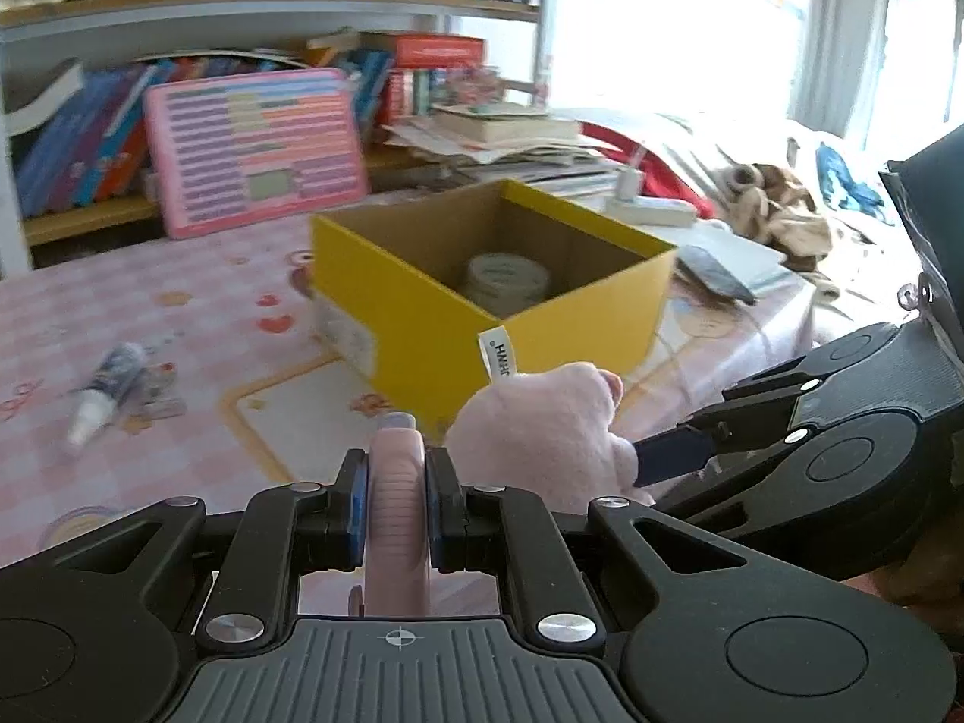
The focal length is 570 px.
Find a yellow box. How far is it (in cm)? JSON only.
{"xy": [394, 313], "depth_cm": 40.1}
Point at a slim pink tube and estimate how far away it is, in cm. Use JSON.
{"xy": [394, 564], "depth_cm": 10.7}
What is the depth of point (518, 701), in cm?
4.8
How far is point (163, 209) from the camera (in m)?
0.68
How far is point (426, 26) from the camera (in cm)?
112.8
